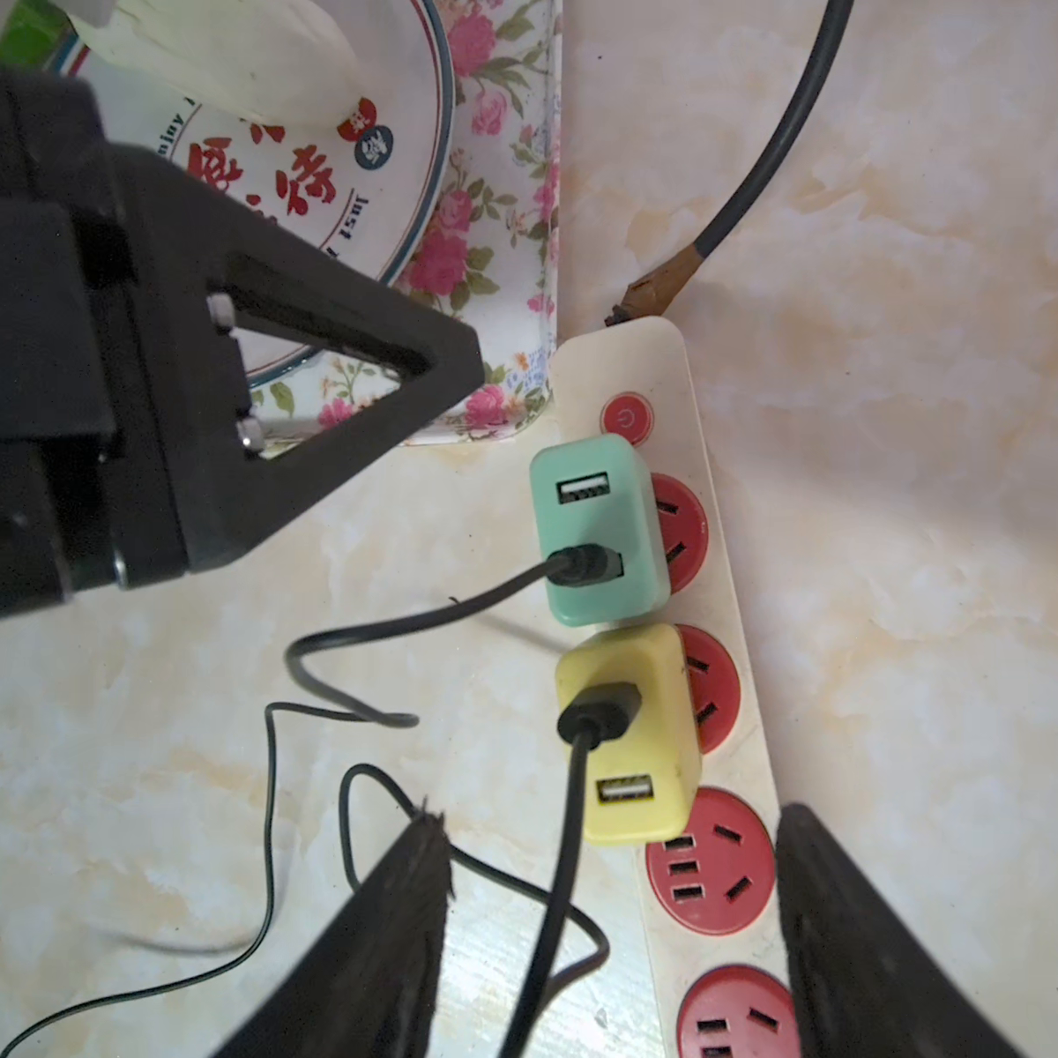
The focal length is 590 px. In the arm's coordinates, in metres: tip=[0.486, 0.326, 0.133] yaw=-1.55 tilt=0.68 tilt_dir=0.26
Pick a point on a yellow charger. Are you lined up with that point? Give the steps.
Yellow charger: at (636, 733)
Where the gripper would land if it went straight down: (646, 789)
Error right in the image ≈ -0.003 m
Error up in the image ≈ 0.011 m
Image right, in the arm's axes = (cos(yaw), sin(yaw)) = (cos(-1.55), sin(-1.55)) = (0.021, -1.000)
Image up, in the arm's axes = (-sin(yaw), cos(yaw)) = (1.000, 0.021)
Move = error right × image right + error up × image up = -0.003 × (0.021, -1.000) + 0.011 × (1.000, 0.021) = (0.011, 0.003) m
Target = tip + move = (0.486, 0.326) + (0.011, 0.003) = (0.497, 0.329) m
Distance to move = √(0.011² + 0.003²) = 0.011 m
Lined up (within 0.02 m)? 0.011 < 0.02, so yes
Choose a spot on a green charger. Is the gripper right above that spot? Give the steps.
Green charger: at (598, 532)
Where the gripper would land if it went straight down: (646, 789)
Error right in the image ≈ -0.011 m
Error up in the image ≈ 0.053 m
Image right, in the arm's axes = (cos(yaw), sin(yaw)) = (cos(-1.55), sin(-1.55)) = (0.021, -1.000)
Image up, in the arm's axes = (-sin(yaw), cos(yaw)) = (1.000, 0.021)
Move = error right × image right + error up × image up = -0.011 × (0.021, -1.000) + 0.053 × (1.000, 0.021) = (0.053, 0.012) m
Target = tip + move = (0.486, 0.326) + (0.053, 0.012) = (0.539, 0.338) m
Distance to move = √(0.053² + 0.012²) = 0.054 m
Lined up (within 0.02 m)? 0.054 ≥ 0.02, so no
